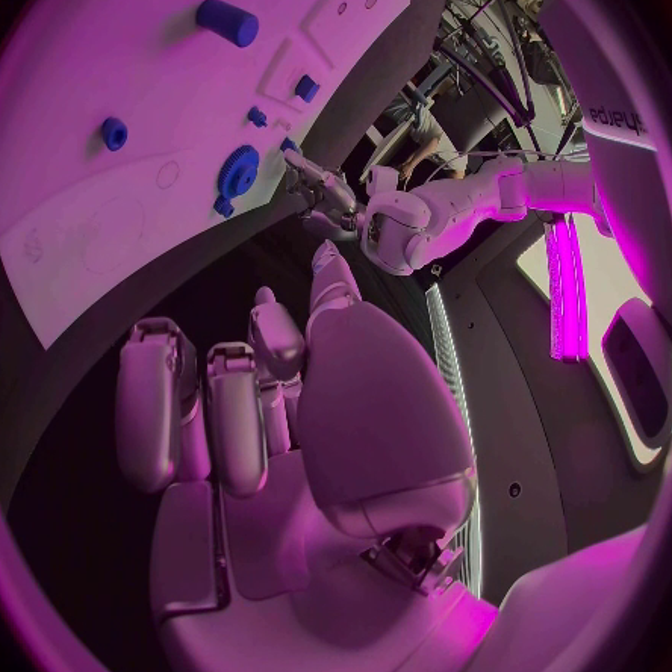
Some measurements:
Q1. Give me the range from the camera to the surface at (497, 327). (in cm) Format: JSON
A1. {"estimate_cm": 159.1}

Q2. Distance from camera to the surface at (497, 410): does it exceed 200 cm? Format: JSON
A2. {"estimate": false}

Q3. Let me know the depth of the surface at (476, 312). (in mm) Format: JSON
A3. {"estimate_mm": 1881}

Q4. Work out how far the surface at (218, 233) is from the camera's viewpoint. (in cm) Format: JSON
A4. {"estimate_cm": 28.7}

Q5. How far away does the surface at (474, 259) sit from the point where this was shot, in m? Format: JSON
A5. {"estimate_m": 2.279}

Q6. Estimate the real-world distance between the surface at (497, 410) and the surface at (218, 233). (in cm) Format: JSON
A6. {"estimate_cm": 182.4}

